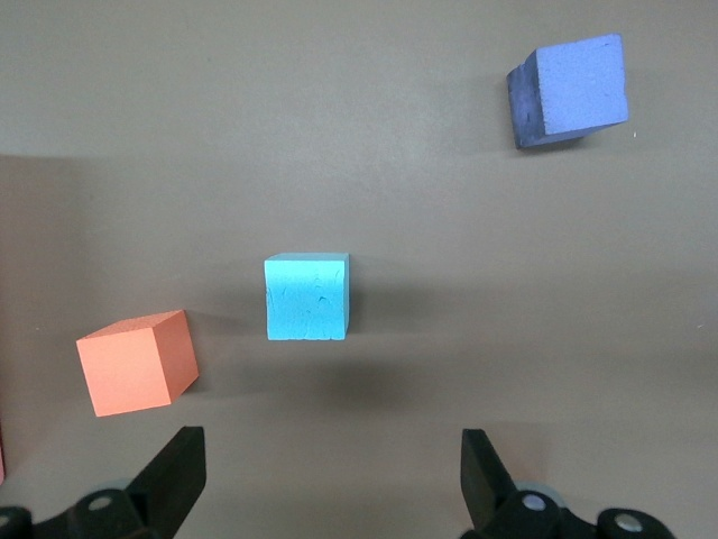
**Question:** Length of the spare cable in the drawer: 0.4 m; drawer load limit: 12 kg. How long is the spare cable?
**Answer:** 0.4 m

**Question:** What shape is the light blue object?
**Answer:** The light blue object is shaped like a cube.

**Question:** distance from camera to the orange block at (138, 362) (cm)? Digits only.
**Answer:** 32.4

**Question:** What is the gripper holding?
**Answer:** Nothing, it's empty.

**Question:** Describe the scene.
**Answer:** Three blocks, one orange, one light blue and one darker blue, sit apart on a plain grey surface. Two black gripper fingers reach in from the bottom edge, and a sliver of something pinkish shows at the left edge. Soft shadows fall across the surface.

